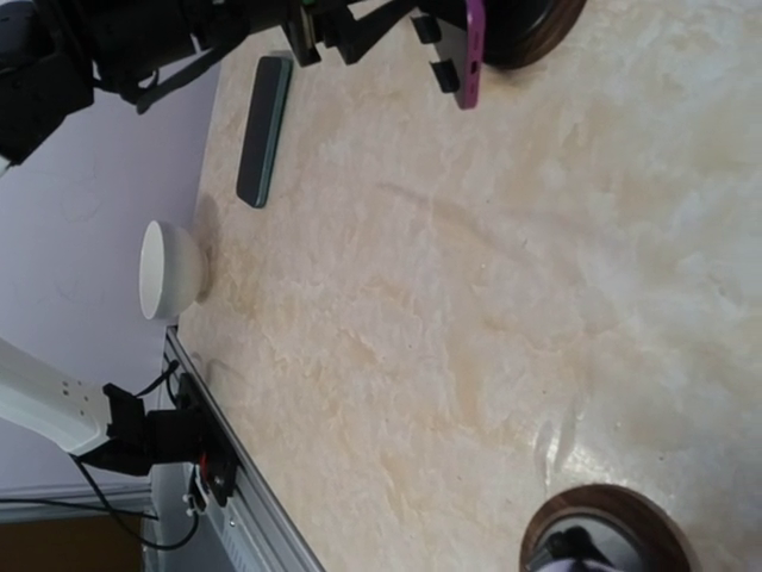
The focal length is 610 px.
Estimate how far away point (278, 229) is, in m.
0.551
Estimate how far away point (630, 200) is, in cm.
25.2
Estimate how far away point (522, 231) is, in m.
0.305
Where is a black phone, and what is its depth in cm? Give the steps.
Pixel: (274, 70)
Endpoints: (248, 204), (276, 57)
Size in the image = √((276 - 248)² + (204 - 57)²) = 150 px
Real size ≈ 14.4 cm
Depth = focal length · real size / size in the image = 610 · 14.4 / 150 = 58.6 cm
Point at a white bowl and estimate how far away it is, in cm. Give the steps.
Pixel: (173, 262)
Endpoints: (173, 225), (173, 317)
Size in the image = 317 - 225 = 92 px
Real size ≈ 10.6 cm
Depth = focal length · real size / size in the image = 610 · 10.6 / 92 = 70.3 cm
